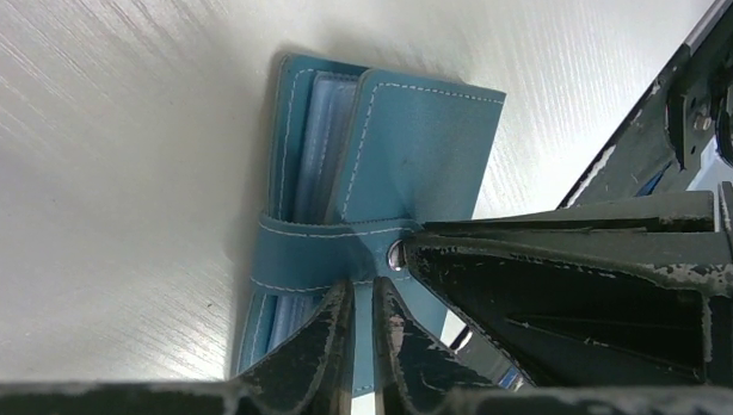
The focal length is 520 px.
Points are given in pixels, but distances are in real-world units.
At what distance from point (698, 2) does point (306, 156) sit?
256mm

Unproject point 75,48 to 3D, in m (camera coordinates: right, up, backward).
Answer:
(-0.057, 0.031, -0.101)

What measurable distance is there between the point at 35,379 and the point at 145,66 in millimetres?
77

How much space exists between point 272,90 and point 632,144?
0.225 meters

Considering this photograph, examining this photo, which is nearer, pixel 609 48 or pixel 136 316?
pixel 136 316

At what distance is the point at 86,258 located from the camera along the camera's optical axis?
0.116 meters

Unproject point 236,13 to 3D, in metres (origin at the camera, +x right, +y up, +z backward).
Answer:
(-0.030, 0.045, -0.120)

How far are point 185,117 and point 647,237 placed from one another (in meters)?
0.112

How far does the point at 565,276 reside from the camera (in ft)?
0.407

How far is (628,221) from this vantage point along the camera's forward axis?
130 millimetres

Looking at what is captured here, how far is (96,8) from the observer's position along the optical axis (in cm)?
10.1

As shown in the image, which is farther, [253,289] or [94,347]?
[253,289]

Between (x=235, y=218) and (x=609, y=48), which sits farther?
(x=609, y=48)

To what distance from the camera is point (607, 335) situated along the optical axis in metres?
0.126

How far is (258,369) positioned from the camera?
8.2 cm

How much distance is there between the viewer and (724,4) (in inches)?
11.65

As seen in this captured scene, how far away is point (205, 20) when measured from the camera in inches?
4.55

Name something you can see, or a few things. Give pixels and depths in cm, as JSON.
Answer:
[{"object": "counter", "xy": [32, 111], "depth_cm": 10.0}]
